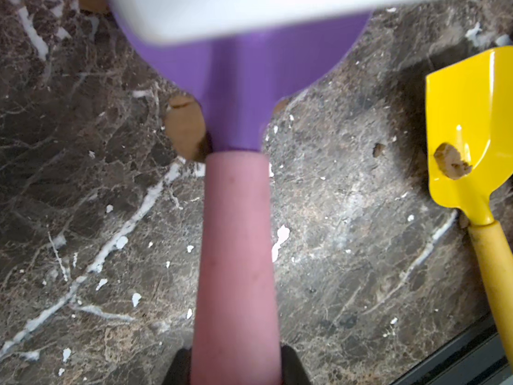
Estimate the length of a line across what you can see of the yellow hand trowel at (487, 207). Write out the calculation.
True size ≈ 17.7 cm
Endpoints: (472, 57), (502, 341)
Size in pixels = sqrt((502 - 472)^2 + (341 - 57)^2) = 286 px
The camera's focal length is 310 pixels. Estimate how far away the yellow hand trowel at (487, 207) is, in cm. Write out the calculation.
Distance = focal length * true size / size in pixels = 310 * 17.7 / 286 = 19.2 cm
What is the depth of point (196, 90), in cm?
8.3
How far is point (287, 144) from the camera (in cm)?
19.3
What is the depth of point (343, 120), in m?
0.195
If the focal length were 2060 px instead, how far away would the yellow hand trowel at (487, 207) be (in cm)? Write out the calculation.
Distance = focal length * true size / size in pixels = 2060 * 17.7 / 286 = 127.5 cm
